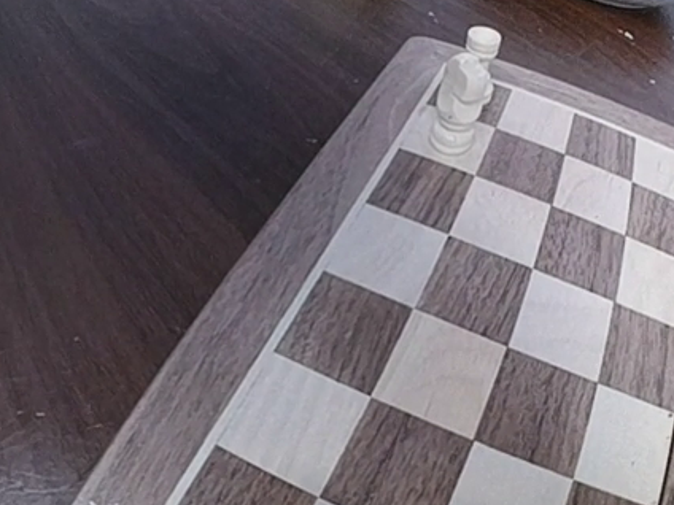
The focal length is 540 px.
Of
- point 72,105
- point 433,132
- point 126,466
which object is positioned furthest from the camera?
point 72,105

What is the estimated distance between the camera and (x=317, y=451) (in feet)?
0.429

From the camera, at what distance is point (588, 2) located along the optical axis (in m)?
0.339

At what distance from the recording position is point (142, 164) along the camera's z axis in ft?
0.732

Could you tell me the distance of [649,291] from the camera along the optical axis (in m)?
0.161

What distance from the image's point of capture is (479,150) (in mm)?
197

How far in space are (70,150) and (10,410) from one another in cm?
12.7

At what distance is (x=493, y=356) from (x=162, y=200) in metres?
0.141

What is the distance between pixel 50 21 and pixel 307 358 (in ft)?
1.010

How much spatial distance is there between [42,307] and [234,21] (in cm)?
20.1

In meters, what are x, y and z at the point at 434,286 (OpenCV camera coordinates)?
(0.029, 0.010, 0.161)

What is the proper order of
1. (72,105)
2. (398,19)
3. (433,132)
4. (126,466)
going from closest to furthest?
(126,466) → (433,132) → (72,105) → (398,19)

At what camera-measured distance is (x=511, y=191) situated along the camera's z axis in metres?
0.185

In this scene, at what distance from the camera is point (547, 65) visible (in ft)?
0.920

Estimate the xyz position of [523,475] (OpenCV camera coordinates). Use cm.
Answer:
(4.9, 5.8, 12.6)

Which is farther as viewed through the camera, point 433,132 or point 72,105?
point 72,105

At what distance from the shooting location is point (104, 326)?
177mm

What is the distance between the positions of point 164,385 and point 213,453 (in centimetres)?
2.4

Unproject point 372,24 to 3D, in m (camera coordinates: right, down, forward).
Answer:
(0.021, -0.133, 0.296)

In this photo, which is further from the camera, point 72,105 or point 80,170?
point 72,105

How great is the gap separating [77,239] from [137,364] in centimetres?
6.4

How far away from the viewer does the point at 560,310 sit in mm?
156
